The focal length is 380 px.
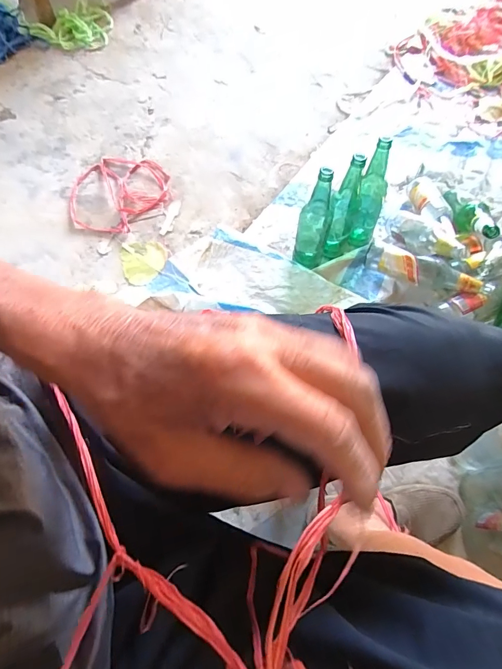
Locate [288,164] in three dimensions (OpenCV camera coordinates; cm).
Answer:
(10.7, -48.7, 108.3)

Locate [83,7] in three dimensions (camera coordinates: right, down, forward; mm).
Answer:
(-636, -1243, 1432)

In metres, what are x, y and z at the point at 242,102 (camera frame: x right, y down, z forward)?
(-0.027, -0.726, 1.178)

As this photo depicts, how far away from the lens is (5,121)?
3.873ft

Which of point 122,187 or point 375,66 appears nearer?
point 122,187

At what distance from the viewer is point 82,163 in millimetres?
1081

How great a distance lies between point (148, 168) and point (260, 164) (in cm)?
31.4

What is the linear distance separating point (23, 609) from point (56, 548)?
3.4 centimetres

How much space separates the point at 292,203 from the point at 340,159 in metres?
0.25

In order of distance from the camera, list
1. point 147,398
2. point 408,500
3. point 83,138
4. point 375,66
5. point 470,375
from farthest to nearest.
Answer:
point 375,66 → point 83,138 → point 408,500 → point 470,375 → point 147,398

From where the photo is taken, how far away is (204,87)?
122.5 cm

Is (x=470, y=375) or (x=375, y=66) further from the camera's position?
(x=375, y=66)

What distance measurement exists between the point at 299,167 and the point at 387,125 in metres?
0.35

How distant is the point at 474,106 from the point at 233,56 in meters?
0.82

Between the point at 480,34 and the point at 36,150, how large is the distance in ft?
4.96

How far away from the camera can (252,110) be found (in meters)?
1.15

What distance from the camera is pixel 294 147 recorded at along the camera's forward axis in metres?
1.10

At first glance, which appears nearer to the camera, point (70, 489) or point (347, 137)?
point (70, 489)

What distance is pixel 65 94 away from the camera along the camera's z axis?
4.159ft

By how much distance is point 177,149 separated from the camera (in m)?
1.09

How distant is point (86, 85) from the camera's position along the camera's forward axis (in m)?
1.28

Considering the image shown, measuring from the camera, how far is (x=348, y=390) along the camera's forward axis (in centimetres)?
16.4

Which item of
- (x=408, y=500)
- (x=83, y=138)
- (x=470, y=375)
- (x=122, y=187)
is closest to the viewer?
(x=470, y=375)
